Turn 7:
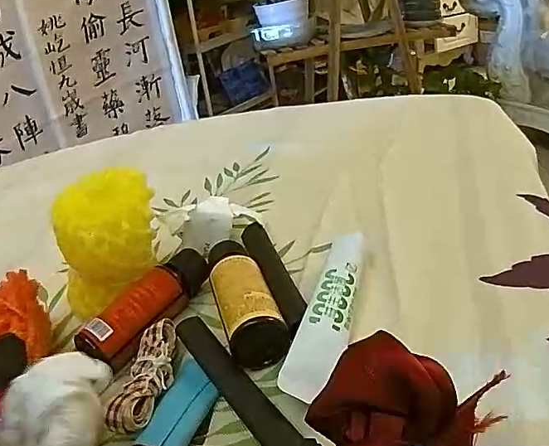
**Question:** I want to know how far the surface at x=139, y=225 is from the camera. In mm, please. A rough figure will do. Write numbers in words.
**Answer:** Two hundred seventeen millimetres.

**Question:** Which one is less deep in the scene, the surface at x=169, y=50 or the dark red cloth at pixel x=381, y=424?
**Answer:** The dark red cloth at pixel x=381, y=424.

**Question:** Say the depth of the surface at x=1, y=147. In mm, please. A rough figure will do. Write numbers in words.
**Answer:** One thousand twenty-nine millimetres.

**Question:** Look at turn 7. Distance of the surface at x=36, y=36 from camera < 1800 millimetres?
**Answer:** Yes.

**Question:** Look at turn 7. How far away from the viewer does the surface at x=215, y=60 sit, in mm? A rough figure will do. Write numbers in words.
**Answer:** One thousand five hundred seventy-four millimetres.

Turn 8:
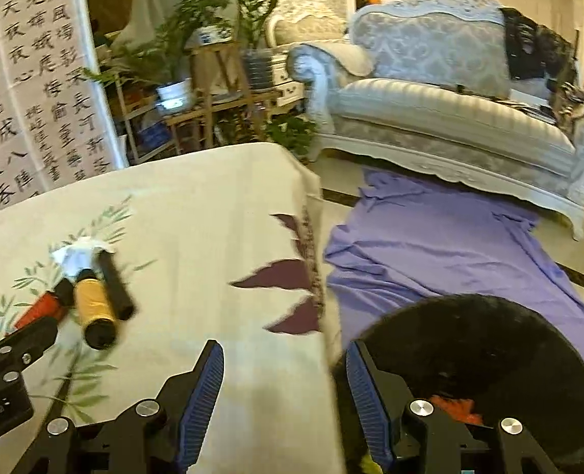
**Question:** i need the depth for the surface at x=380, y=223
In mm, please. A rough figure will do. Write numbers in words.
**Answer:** One thousand two hundred eighty-four millimetres.

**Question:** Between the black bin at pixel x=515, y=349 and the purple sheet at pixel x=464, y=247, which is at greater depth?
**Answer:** The purple sheet.

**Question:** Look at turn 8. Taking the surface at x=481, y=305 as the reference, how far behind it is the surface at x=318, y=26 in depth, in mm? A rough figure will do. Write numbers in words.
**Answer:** Two thousand eight hundred six millimetres.

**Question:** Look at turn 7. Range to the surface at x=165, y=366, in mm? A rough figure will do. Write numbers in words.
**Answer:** One hundred ninety-one millimetres.

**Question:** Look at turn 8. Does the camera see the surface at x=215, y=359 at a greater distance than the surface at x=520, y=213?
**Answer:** No.

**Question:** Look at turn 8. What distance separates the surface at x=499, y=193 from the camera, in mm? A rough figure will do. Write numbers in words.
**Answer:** One thousand four hundred six millimetres.

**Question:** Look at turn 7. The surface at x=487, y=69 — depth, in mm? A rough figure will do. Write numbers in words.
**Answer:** One thousand six hundred forty-six millimetres.

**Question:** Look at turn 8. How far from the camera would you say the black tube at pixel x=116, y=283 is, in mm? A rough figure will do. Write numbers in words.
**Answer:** One hundred ninety-nine millimetres.

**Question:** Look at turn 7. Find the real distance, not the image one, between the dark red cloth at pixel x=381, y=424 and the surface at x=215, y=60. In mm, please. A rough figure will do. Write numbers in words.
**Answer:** One thousand five hundred eighty-seven millimetres.

